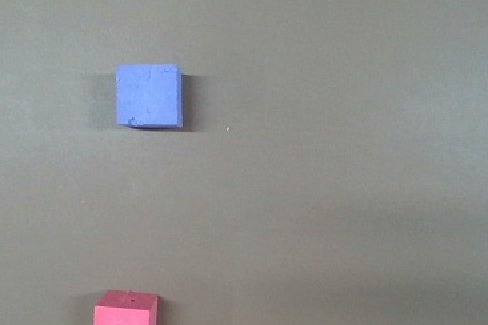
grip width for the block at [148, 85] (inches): 2.6
